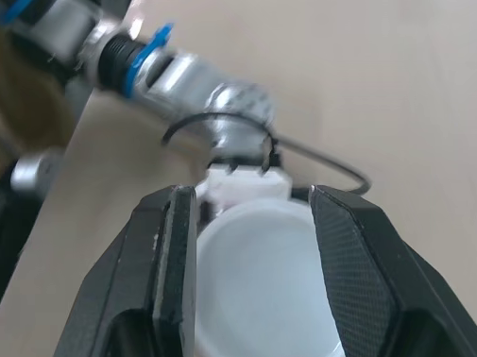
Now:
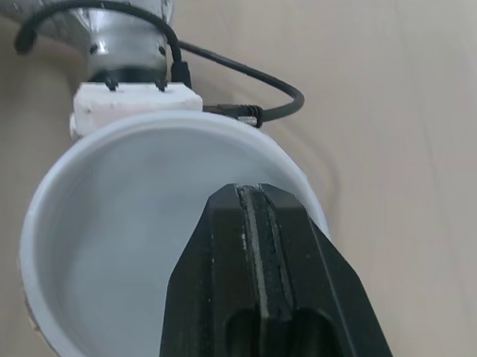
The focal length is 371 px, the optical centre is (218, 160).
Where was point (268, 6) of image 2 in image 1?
[344, 108]
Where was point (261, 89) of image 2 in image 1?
[339, 173]
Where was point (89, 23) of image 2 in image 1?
[212, 127]
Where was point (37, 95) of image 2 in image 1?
[167, 174]
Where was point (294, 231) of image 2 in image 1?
on the gripper
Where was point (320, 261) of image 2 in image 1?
on the gripper
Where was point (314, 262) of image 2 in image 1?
on the gripper
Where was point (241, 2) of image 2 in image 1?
[321, 105]
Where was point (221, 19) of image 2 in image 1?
[305, 119]
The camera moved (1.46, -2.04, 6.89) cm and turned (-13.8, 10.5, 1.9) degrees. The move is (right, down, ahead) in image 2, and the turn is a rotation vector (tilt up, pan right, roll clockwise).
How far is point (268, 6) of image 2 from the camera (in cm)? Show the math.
Same point in image 1: (344, 108)
Lens distortion: small
With the camera's turn undone = (344, 108) rotated by (13.8, -10.5, -1.9) degrees = (274, 13)
Shift in y = 13 − 6 = 7 px, too small to triangulate
Depth by eye ≈ 30.3 cm
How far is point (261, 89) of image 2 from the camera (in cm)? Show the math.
Same point in image 1: (339, 173)
Lens distortion: small
With the camera's turn undone = (339, 173) rotated by (13.8, -10.5, -1.9) degrees = (268, 81)
Shift in y = 81 − 89 = -8 px, too small to triangulate
Depth by eye ≈ 26.8 cm
